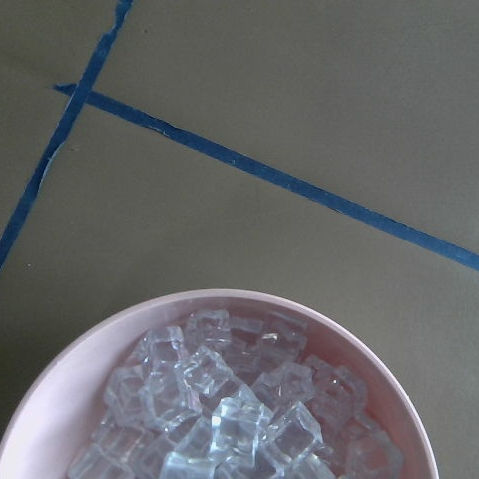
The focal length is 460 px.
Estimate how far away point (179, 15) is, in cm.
32.2
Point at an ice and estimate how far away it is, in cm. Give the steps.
Position in the image: (373, 458)
Edges: (347, 455), (402, 455)
Size in pixels = 402 - 347 = 55 px
True size ≈ 3.0 cm
Depth = focal length * true size / size in pixels = 460 * 3.0 / 55 = 25.1 cm
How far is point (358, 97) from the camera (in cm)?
32.1
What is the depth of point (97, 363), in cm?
23.8
